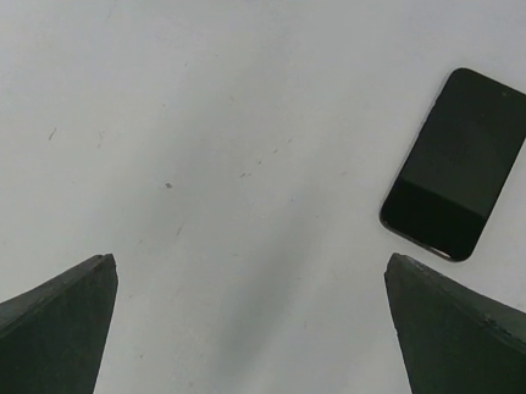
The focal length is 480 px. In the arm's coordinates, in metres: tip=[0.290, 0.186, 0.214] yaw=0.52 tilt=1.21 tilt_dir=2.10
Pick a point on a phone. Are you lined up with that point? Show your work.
Phone: pixel (444, 194)
Spot straight below the gripper: (261, 324)
Offset right in the picture ≈ 0.136 m
Offset up in the picture ≈ 0.091 m
Picture right, in the arm's axes = (cos(yaw), sin(yaw)) = (cos(0.52), sin(0.52)) = (0.868, 0.497)
Picture up, in the arm's axes = (-sin(yaw), cos(yaw)) = (-0.497, 0.868)
Move = offset right · picture right + offset up · picture up = 0.136 · (0.868, 0.497) + 0.091 · (-0.497, 0.868) = (0.073, 0.147) m
Target = tip + move = (0.290, 0.186) + (0.073, 0.147) = (0.363, 0.333) m
Distance to move = √(0.073² + 0.147²) = 0.164 m
Lined up (within 0.02 m)? 0.164 ≥ 0.02, so no
